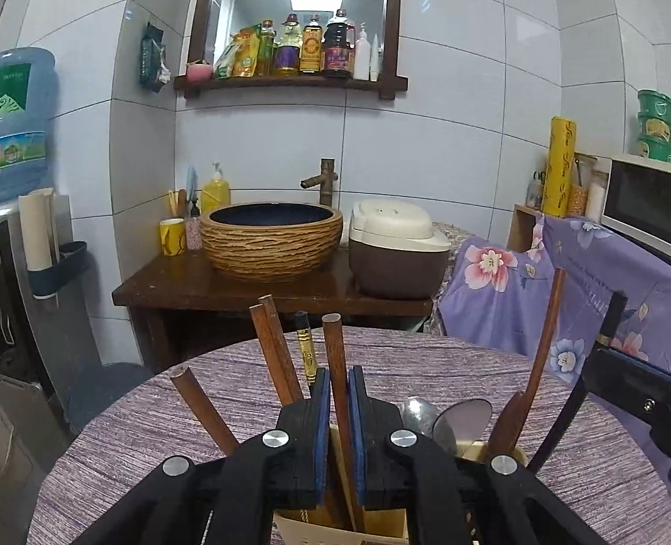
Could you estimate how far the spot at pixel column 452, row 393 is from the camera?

0.418 metres

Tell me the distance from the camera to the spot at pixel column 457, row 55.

0.919 metres

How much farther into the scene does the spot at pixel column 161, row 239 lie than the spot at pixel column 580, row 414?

0.591 metres

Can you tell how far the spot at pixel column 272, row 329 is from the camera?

0.165 metres

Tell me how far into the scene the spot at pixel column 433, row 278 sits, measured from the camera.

0.707 metres

